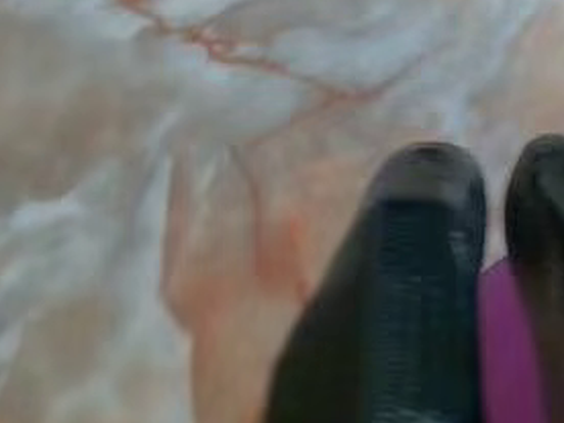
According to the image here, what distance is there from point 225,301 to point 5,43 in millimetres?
180

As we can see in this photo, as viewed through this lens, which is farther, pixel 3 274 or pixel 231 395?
pixel 3 274

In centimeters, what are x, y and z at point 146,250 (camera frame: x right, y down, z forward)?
(-4.6, 1.3, 30.2)

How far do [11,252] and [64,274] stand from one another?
28 mm

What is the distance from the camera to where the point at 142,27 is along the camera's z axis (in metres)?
0.354

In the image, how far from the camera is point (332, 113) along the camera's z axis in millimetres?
295

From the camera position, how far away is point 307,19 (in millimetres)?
319

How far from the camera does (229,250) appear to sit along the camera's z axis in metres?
0.287

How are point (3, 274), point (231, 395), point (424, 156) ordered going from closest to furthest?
point (424, 156) → point (231, 395) → point (3, 274)

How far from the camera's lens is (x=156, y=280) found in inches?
11.57

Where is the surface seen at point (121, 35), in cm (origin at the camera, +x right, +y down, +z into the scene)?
(-6.7, -7.4, 35.6)

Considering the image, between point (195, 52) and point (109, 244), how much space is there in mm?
82

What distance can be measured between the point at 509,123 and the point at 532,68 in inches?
0.88

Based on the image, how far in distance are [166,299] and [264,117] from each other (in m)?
0.072

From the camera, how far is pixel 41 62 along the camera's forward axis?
0.369 metres

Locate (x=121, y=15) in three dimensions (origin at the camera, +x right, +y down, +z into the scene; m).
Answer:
(-0.068, -0.084, 0.362)

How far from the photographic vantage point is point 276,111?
0.305 m

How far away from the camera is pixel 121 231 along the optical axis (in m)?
0.309

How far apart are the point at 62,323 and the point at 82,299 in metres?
0.010

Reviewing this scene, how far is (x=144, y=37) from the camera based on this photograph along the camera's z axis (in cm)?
35.0

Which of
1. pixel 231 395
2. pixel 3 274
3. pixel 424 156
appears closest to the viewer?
pixel 424 156

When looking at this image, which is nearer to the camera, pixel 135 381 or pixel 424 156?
pixel 424 156

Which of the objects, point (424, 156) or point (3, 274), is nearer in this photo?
point (424, 156)
